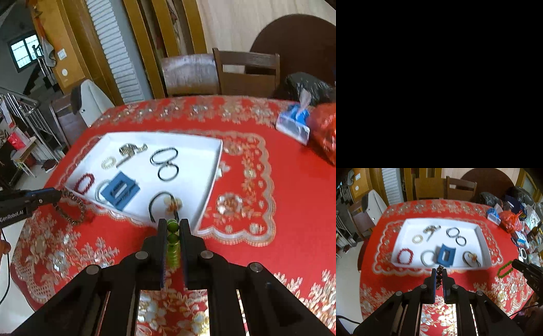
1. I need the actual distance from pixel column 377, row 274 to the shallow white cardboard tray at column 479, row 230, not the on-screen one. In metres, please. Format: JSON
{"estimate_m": 0.464}
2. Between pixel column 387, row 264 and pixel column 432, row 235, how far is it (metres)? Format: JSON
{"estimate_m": 0.205}
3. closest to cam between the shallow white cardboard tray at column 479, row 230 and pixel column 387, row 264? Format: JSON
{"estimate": "pixel column 387, row 264"}
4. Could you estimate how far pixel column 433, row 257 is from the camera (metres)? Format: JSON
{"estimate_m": 0.268}
